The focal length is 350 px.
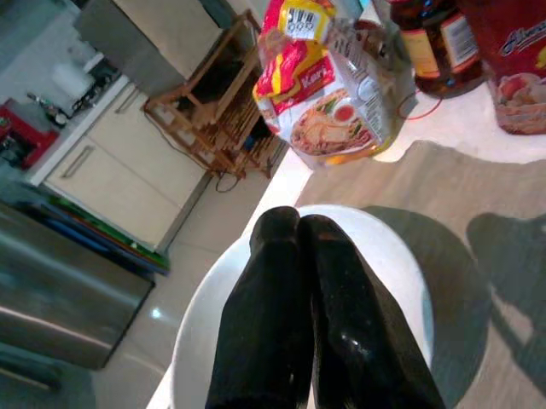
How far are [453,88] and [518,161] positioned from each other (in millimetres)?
90

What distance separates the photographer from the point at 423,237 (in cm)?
23.4

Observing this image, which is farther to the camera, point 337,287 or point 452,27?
point 452,27

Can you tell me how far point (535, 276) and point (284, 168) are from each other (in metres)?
0.259

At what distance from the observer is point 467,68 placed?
0.275 m

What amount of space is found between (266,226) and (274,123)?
242mm

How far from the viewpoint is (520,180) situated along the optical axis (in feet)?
0.718

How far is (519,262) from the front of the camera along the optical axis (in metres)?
0.190

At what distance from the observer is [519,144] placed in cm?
23.7

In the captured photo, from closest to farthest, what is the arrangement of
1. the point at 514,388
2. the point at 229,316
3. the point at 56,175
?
the point at 229,316 < the point at 514,388 < the point at 56,175

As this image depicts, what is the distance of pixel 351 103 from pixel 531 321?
0.184m

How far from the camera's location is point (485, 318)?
7.27 inches

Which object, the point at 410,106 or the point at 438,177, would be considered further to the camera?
the point at 410,106

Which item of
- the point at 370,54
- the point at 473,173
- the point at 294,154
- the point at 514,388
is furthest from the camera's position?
the point at 294,154

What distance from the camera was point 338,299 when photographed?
6.3cm

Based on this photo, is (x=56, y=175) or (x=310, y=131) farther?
(x=56, y=175)

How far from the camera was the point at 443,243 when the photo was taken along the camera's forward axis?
223 mm

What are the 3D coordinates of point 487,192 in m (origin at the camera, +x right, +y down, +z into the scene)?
(0.142, -0.004, 0.226)

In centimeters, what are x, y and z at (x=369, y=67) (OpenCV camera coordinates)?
(8.4, -11.2, 29.3)

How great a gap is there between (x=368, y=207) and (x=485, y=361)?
13.4 cm

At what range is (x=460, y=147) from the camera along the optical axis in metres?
0.265

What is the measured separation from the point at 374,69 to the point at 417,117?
59 mm

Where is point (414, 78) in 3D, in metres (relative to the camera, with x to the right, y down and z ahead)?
(0.131, -0.110, 0.315)
